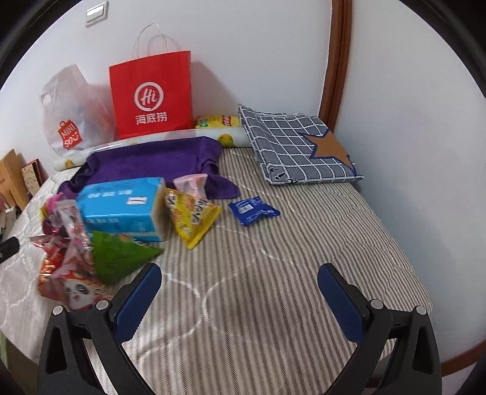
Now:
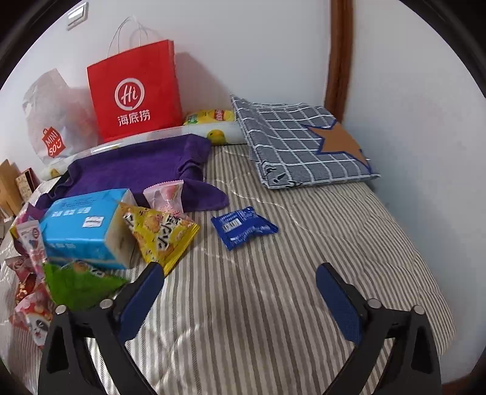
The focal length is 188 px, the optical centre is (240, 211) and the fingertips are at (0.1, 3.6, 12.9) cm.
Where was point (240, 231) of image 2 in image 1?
[252, 213]
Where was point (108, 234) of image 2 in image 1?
[153, 209]
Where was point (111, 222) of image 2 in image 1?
[154, 201]
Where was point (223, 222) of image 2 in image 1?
[238, 206]
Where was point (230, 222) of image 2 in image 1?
[243, 206]
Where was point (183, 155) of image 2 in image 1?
[200, 154]
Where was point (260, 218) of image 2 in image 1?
[266, 204]
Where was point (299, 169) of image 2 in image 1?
[296, 169]
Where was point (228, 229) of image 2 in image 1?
[243, 212]
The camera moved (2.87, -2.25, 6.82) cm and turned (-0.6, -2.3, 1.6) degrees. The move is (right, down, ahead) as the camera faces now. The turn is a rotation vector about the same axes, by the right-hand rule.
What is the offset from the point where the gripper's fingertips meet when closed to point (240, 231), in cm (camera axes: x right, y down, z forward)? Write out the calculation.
Same point in image 1: (252, 213)
Lens distortion: small
With the camera's turn undone = (252, 213) rotated by (0.6, 2.3, -1.6) degrees = (260, 211)
Disparity in x = 260 - 240 = 20 px
Pixels from centre = 260 - 240 = 20 px
Depth = (focal length × move right - pixels from centre × move ahead) / disparity = (188 × 2.87 - 20 × 6.82) / 20 = (539.56 - 136.4) / 20 = 403.16 / 20 = 20.2 cm
Right of the camera = (x - centre x) × depth / focal length = (240 - 240) × 20.2 / 188 = 0.0 cm
Down from the camera = (y - centre y) × depth / focal length = (231 - 211) × 20.2 / 188 = 2.1 cm
From the fingertips = (right, down, depth) - fingertips = (0.0, 2.1, 20.2) - (0.1, 3.6, 12.9) = (-0.1, -1.5, 7.3) cm
Is that point where the fingertips would close? no
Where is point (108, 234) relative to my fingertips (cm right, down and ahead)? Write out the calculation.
Same point in image 1: (153, 209)
Lens distortion: too large to triangulate
Estimated depth ≈ 14.5 cm
Right of the camera ≈ -12.5 cm
Down from the camera ≈ 2.1 cm
From the fingertips = (right, down, depth) - fingertips = (-12.5, 2.1, 14.5) - (0.1, 3.6, 12.9) = (-12.6, -1.5, 1.6) cm
Is that point where the fingertips would close? no
